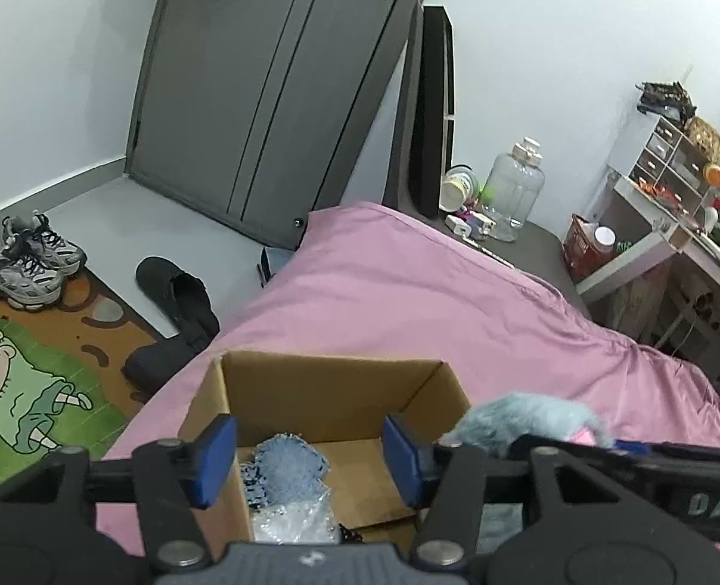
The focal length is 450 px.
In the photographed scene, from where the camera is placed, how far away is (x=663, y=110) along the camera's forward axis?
2.693ft

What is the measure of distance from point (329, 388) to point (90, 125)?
4.385 feet

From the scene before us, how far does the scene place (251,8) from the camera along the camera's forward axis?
1.074m

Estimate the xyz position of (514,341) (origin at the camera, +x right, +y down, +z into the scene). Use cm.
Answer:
(19.5, 6.0, 53.2)

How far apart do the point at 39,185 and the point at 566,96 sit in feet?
4.908

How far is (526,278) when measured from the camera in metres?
0.676

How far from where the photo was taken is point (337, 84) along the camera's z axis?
3.713 feet

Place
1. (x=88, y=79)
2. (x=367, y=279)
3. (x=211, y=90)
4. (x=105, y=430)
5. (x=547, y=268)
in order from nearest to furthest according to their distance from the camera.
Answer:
(x=367, y=279)
(x=105, y=430)
(x=547, y=268)
(x=88, y=79)
(x=211, y=90)

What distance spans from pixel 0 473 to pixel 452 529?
2.656 ft

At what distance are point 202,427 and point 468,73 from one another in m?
1.116

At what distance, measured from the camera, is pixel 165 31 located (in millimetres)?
1157

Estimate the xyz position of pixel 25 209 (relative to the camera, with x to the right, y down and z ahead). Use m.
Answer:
(-0.950, -0.260, 0.998)

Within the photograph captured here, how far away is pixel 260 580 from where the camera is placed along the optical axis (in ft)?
0.162

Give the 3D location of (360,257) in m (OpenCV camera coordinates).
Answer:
(0.001, -0.042, 0.544)

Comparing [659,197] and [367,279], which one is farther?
[659,197]

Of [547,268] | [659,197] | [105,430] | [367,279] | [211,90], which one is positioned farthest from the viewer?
[211,90]

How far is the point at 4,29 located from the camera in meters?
0.645

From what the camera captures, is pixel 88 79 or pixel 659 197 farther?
pixel 88 79

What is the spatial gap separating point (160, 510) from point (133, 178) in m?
1.631

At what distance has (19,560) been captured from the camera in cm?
4.1

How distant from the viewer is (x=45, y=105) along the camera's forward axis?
91.6 cm

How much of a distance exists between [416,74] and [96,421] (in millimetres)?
862
